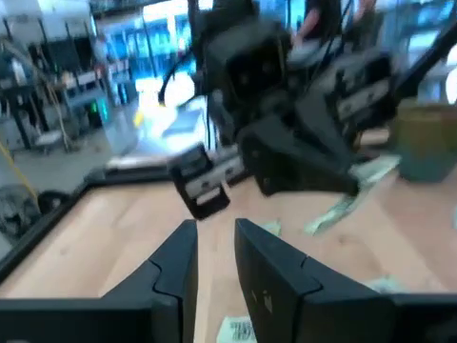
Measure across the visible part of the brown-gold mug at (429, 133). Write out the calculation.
Actual size ≈ 11.9 cm
Edge pixels: (418, 181), (437, 103)
Size in the image = √((437 - 418)² + (181 - 103)²) = 80 px
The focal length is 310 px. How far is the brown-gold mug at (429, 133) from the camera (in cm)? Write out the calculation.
Depth = focal length × actual size / size in the image = 310 × 11.9 / 80 = 46.1 cm
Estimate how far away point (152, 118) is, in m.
4.57
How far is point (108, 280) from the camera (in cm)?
39.7
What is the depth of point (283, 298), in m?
0.07
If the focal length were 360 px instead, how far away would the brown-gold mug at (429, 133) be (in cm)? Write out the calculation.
Depth = focal length × actual size / size in the image = 360 × 11.9 / 80 = 53.5 cm
